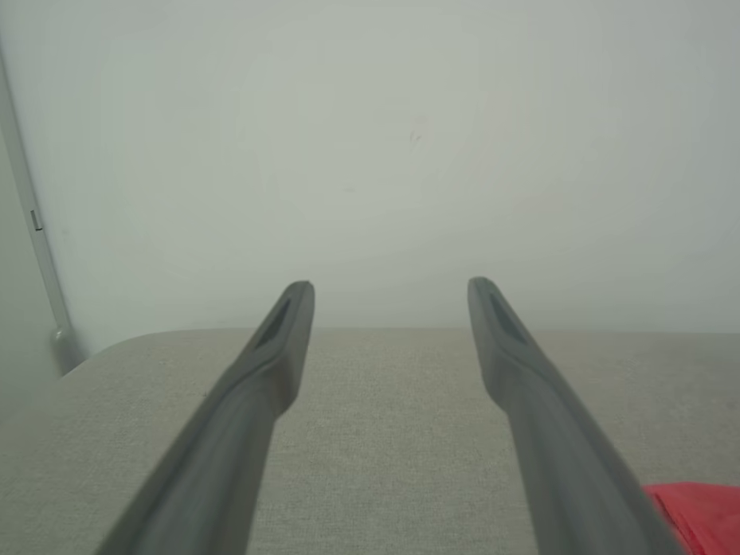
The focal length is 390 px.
(1) 13 inches — is point x=245, y=98 closer than that to the camera?
Solution: no
(2) Is point x=25, y=408 set back farther from the camera than point x=396, y=532?
Solution: yes
(3) Which would the camera see as farther away: point x=160, y=214 or point x=542, y=400?
Solution: point x=160, y=214
